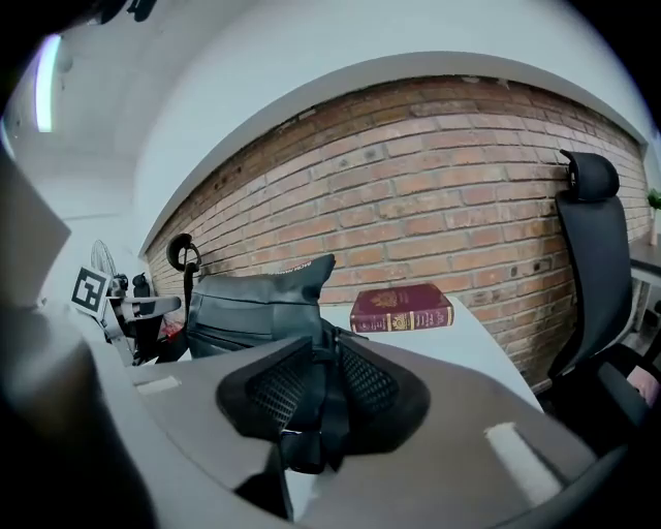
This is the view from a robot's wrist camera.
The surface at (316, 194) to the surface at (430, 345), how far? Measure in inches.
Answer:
I get 19.8 inches.
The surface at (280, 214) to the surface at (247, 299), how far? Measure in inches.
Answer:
I get 16.5 inches.
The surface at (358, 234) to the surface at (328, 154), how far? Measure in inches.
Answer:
I get 10.9 inches.
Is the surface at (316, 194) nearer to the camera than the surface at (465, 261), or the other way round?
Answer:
Looks like the surface at (465, 261).
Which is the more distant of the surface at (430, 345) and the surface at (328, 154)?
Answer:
The surface at (328, 154) is the more distant one.
